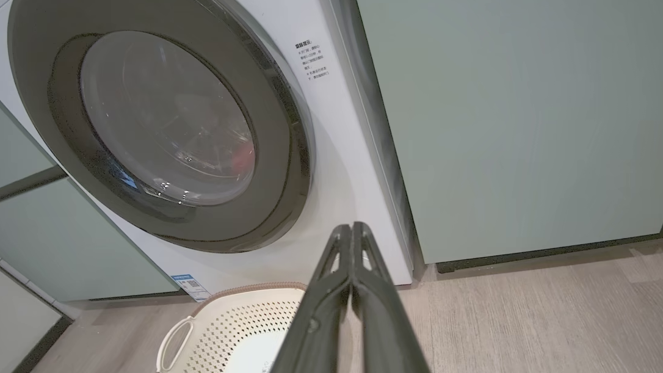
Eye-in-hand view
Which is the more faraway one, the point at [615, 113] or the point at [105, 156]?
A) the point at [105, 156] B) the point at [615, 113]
A
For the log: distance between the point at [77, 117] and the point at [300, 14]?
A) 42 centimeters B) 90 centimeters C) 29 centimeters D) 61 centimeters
A
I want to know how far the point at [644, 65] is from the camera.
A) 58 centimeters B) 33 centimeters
B
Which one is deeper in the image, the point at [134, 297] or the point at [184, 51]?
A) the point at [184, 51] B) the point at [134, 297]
B
